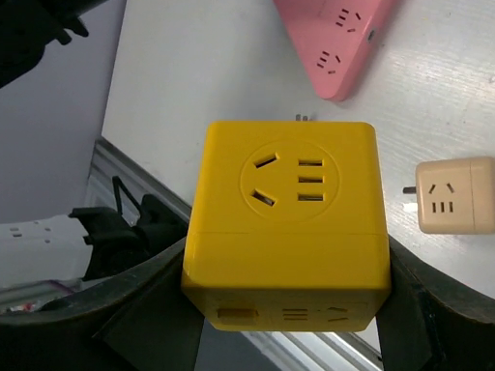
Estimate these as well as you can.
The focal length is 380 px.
For a person standing where the camera is and facing the same way, which hand, right or left, is farther from the pink triangular power strip?
=> Left
To drag the pink triangular power strip toward the middle of the image, which side of it do you hold, right or left?
=> Left
Suppose a radar at the camera lens pinged once. Would the echo off the pink triangular power strip arrive before the echo off the yellow plug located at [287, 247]?
=> No
Does the yellow plug fail to be nearer the camera than the pink triangular power strip?
=> No
If this photo were rotated 180 degrees, which would then sit nearer the top edge, the pink triangular power strip or the yellow plug?
=> The yellow plug
